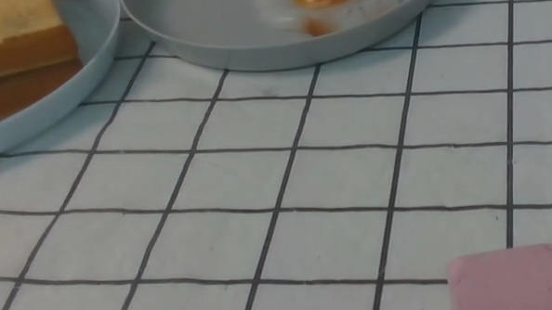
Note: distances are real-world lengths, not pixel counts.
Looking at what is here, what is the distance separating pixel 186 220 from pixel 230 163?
0.038 metres

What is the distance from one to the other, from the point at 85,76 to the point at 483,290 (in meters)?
0.254

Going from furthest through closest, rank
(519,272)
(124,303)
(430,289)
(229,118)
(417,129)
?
(229,118) > (417,129) > (124,303) > (430,289) > (519,272)

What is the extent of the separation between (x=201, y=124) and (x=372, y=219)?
0.376ft

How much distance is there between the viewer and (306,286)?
31.8cm

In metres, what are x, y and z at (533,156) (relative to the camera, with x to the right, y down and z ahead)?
(0.108, 0.000, 0.344)

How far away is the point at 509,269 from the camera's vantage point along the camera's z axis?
0.824 feet

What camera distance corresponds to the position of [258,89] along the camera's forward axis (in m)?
0.428

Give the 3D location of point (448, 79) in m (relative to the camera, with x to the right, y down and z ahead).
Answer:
(0.082, -0.037, 0.401)

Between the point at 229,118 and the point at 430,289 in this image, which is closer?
the point at 430,289

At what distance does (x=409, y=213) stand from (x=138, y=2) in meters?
0.233

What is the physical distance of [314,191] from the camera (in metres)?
0.359

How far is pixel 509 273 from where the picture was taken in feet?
0.822

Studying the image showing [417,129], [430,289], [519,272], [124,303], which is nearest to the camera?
[519,272]

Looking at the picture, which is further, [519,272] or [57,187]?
[57,187]

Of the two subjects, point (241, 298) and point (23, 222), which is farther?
point (23, 222)

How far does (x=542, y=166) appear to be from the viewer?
13.35 inches

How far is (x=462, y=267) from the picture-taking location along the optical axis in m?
0.257

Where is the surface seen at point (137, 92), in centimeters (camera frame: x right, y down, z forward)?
(-7.0, -3.1, 44.9)

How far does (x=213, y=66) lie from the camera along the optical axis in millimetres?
446

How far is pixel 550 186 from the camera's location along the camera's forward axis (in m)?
0.329

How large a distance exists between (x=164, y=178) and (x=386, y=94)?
0.110 m

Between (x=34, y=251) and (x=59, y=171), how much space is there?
0.054 meters
